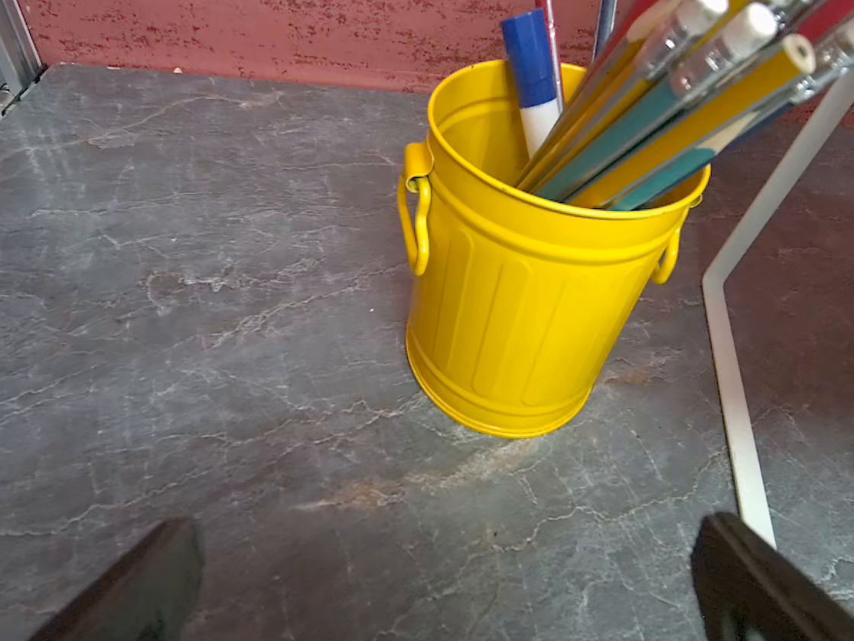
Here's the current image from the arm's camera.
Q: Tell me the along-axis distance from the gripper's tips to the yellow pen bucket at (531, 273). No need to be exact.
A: 8 cm
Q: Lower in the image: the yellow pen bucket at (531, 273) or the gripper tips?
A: the gripper tips
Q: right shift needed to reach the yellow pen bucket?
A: yes
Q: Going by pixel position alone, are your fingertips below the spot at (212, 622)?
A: no
